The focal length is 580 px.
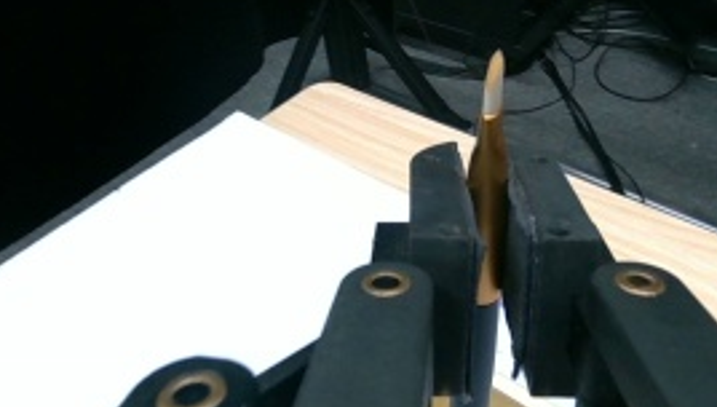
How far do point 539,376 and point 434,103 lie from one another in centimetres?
139.4

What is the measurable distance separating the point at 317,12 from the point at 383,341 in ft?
4.67

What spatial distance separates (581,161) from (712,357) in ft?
4.49

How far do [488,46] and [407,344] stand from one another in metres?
1.60

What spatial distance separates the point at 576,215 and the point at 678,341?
0.99 inches

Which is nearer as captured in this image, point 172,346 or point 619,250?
point 172,346

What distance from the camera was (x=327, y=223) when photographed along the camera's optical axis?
41.2 centimetres

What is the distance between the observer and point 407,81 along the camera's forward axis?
1.43 meters

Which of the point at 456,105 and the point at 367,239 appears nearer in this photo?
the point at 367,239

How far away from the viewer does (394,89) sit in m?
1.61

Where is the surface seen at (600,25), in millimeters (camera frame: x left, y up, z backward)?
(-763, 560, -1721)

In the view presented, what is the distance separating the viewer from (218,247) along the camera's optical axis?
0.41 meters

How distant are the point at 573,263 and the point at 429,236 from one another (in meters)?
0.02

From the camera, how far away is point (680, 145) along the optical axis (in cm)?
130.4

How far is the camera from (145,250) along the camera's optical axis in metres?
0.42

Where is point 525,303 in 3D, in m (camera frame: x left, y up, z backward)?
(-0.023, -0.014, -0.079)

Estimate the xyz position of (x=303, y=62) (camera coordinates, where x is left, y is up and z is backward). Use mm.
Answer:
(129, 340, -1406)

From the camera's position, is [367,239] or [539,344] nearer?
[539,344]

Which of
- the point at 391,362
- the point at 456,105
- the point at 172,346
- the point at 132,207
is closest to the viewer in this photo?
the point at 391,362

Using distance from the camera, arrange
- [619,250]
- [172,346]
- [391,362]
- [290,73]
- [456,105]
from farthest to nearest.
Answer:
[456,105] > [290,73] > [619,250] > [172,346] > [391,362]

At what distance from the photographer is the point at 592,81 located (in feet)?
5.00

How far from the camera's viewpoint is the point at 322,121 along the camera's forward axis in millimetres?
527

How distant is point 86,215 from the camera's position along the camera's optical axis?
1.469 ft
